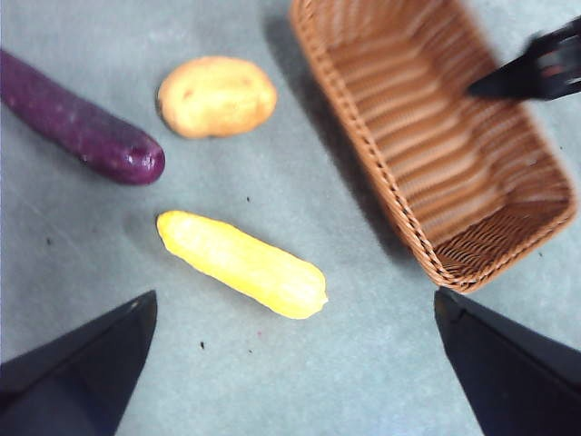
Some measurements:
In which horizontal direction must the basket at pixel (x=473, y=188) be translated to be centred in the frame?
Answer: left
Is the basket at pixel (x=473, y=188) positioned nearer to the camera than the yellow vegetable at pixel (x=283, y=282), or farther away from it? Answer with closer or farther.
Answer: farther
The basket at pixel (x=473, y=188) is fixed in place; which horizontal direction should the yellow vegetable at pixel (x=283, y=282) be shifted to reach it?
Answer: right
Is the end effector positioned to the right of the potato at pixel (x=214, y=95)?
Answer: yes
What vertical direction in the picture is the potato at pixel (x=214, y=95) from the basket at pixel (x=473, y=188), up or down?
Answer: up
